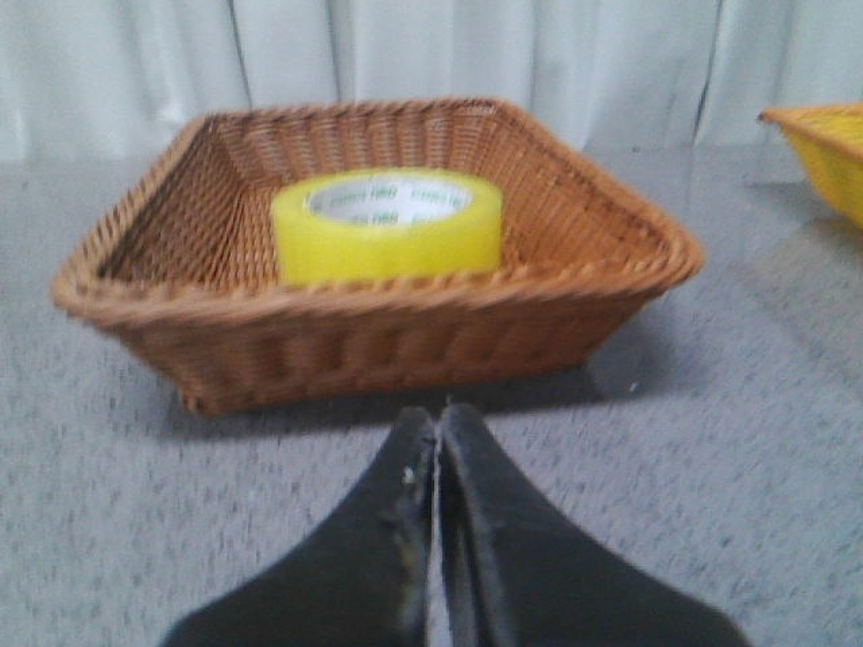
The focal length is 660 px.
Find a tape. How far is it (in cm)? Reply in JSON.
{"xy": [424, 208], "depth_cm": 35.8}
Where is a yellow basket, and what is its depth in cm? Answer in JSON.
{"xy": [825, 134], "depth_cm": 41.7}
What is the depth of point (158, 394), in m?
0.288
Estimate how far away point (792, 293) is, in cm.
37.0
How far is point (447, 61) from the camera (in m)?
0.615
